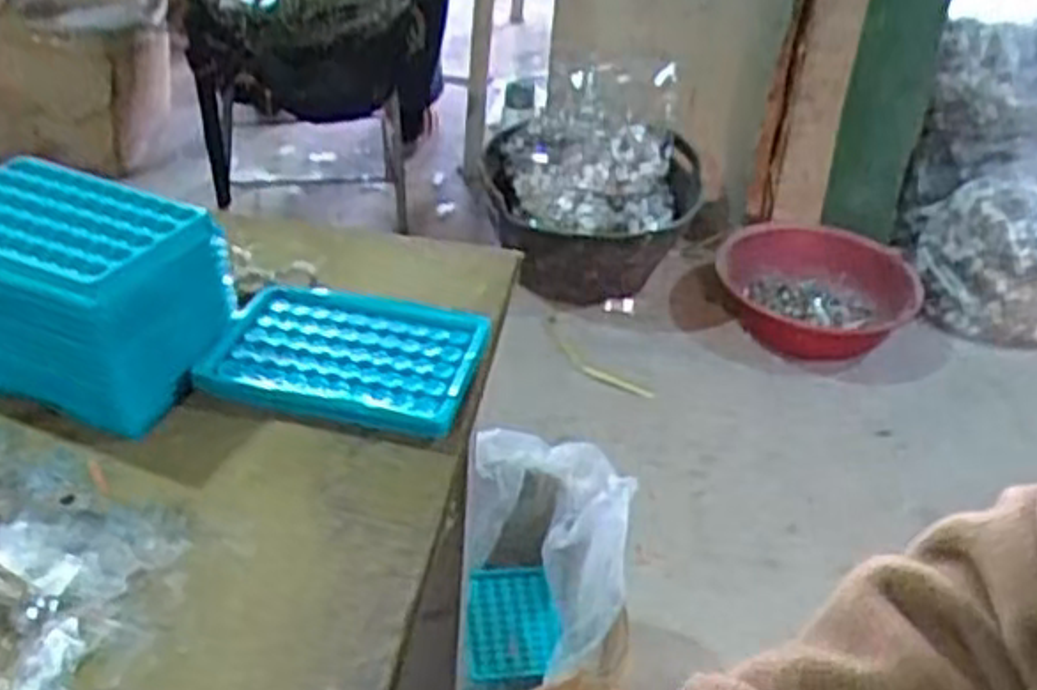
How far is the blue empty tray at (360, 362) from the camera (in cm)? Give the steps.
Edges: (225, 334), (473, 381)
Physical span ≈ 13.3 cm
Span in pixels = sqrt((473 - 225)^2 + (381 - 334)^2) = 252 px
Focal length ≈ 1090 px
Distance from the camera = focal length * physical span / span in pixels = 1090 * 13.3 / 252 = 57.5 cm
